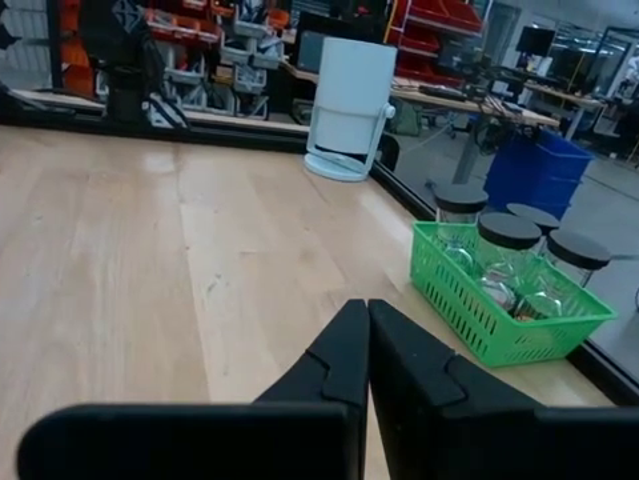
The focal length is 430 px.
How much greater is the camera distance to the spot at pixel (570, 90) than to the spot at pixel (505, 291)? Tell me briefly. The spot at pixel (570, 90) is 421.8 cm farther back.
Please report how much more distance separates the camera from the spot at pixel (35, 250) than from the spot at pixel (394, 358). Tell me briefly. About 27.4 cm further away.
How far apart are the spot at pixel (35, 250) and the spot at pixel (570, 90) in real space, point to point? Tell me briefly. About 537.6 cm, straight-line.
